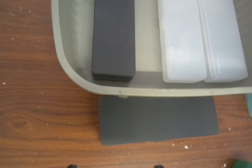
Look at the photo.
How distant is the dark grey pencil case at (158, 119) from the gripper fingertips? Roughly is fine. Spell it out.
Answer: twelve centimetres
